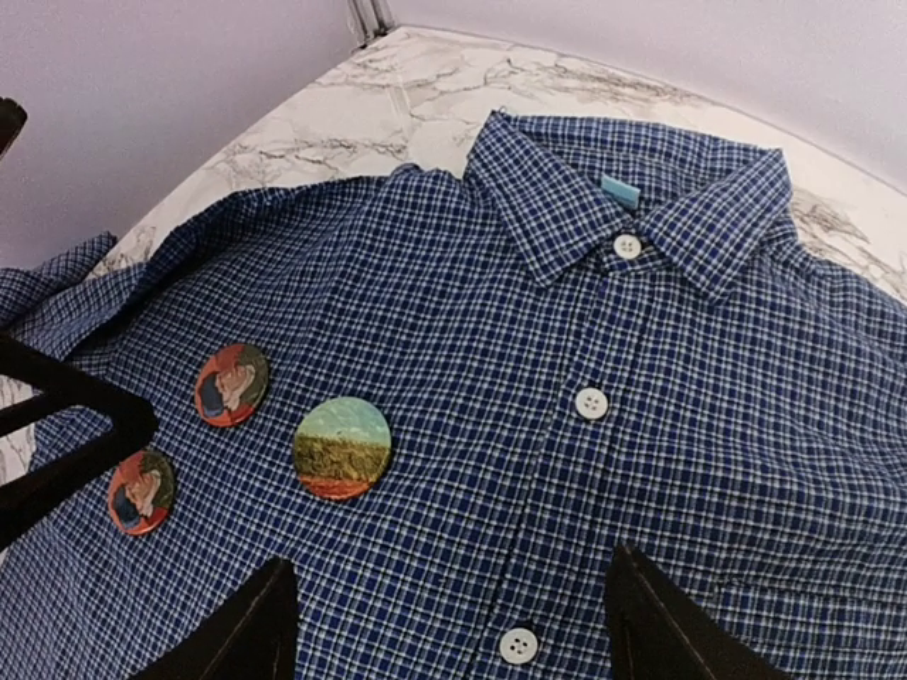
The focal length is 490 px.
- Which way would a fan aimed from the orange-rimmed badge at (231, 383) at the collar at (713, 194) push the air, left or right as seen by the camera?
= right
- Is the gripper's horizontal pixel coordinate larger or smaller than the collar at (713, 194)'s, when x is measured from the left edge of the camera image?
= smaller
